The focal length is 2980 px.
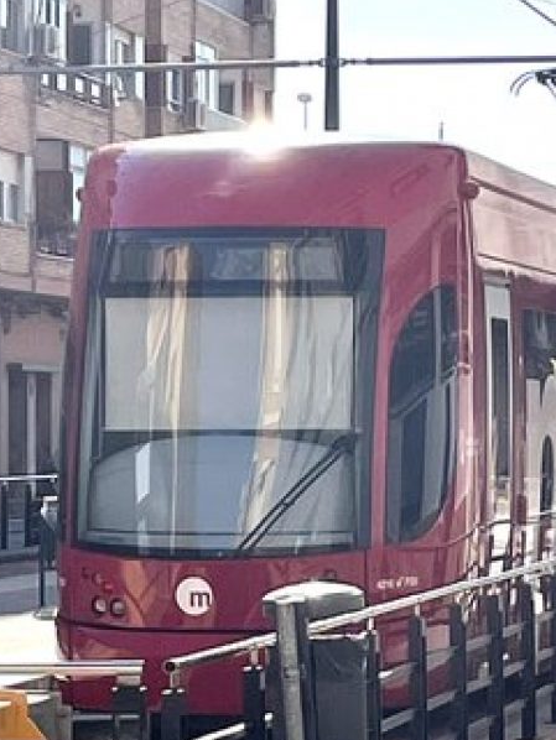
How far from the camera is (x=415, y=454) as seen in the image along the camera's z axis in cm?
1636

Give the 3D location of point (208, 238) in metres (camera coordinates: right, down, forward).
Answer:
(-0.38, -0.72, 16.38)

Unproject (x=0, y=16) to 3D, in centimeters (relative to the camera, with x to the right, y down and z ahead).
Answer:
(-461, -587, 4994)

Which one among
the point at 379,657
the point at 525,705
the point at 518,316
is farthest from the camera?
the point at 518,316

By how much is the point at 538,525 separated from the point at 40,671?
372 inches

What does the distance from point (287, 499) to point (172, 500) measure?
0.63 m

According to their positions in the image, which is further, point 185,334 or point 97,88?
point 97,88

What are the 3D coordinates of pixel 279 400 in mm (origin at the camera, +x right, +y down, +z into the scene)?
(7, 164, 16092)

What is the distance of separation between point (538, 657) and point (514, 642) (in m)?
0.15

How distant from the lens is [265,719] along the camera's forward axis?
10.4m

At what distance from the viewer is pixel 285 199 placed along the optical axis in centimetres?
1639

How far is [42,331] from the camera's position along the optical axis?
2184 inches

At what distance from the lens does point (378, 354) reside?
16.2 m

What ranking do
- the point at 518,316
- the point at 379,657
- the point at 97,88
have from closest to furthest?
the point at 379,657 < the point at 518,316 < the point at 97,88

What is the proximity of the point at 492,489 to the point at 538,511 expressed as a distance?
67.7 inches

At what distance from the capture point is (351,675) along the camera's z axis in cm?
1021

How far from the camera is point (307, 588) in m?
10.9

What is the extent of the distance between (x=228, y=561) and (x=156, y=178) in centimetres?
223

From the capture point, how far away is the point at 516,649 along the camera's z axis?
51.8 feet

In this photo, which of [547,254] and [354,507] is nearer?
[354,507]

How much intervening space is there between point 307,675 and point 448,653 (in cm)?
349

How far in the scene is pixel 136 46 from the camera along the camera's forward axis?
57.5 metres

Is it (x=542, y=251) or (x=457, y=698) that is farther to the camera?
(x=542, y=251)
